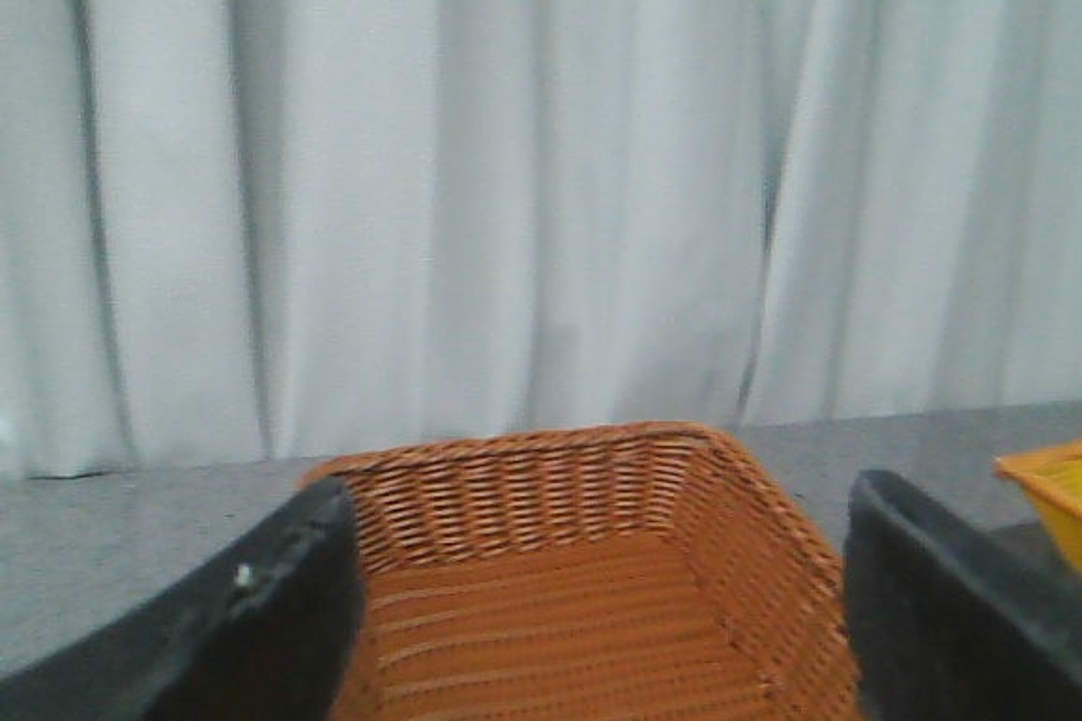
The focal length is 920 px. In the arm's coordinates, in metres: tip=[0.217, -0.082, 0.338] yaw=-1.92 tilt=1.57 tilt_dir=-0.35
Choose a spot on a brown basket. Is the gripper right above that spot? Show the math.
Brown basket: pixel (605, 618)
Spot straight below the gripper: below the picture
Error right in the picture ≈ 0.027 m
Error up in the picture ≈ 0.280 m
Picture right, in the arm's axes = (cos(yaw), sin(yaw)) = (cos(-1.92), sin(-1.92)) = (-0.342, -0.940)
Picture up, in the arm's axes = (-sin(yaw), cos(yaw)) = (0.940, -0.342)
Move = error right * picture right + error up * picture up = 0.027 * (-0.342, -0.940) + 0.280 * (0.940, -0.342) = (0.254, -0.121) m
New position = tip + move = (0.217, -0.082) + (0.254, -0.121) = (0.471, -0.203) m
Length of the move = sqrt(0.254^2 + (-0.121)^2) = 0.281 m
Lined up (within 0.02 m)? 0.281 >= 0.02, so no
